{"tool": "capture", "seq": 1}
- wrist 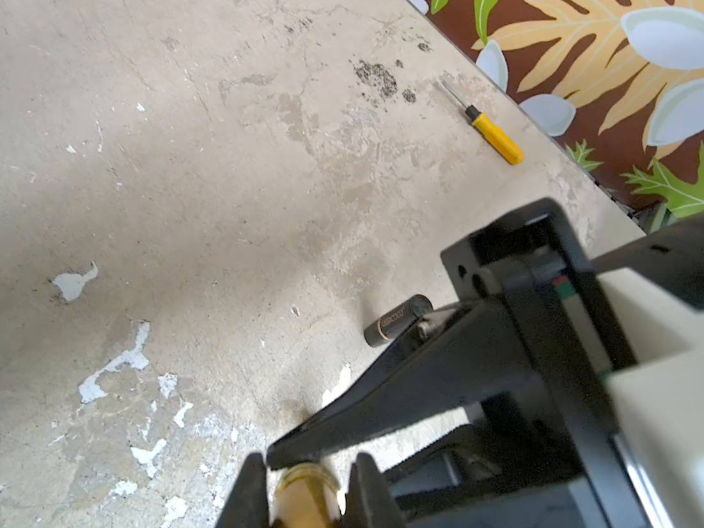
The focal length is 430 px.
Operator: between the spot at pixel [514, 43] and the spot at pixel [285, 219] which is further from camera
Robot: spot at pixel [514, 43]
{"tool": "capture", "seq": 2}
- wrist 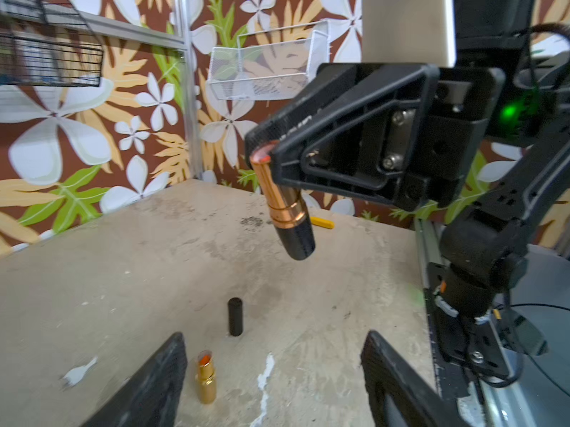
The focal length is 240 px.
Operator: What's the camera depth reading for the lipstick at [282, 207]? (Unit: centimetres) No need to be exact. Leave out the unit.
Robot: 12
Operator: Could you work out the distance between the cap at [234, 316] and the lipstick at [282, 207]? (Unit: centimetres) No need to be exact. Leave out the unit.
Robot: 24
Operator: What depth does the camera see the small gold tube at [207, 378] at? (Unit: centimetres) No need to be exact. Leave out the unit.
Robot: 24
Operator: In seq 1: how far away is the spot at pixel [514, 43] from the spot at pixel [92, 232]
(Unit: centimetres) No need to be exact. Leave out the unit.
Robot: 60
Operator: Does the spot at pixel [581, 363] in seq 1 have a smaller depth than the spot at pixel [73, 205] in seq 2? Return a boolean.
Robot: true
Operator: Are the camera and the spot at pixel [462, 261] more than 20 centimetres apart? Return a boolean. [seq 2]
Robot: true
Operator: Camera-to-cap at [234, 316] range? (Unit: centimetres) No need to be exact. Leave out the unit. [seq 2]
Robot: 31
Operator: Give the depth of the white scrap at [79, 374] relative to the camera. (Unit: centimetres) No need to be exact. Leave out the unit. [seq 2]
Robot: 27
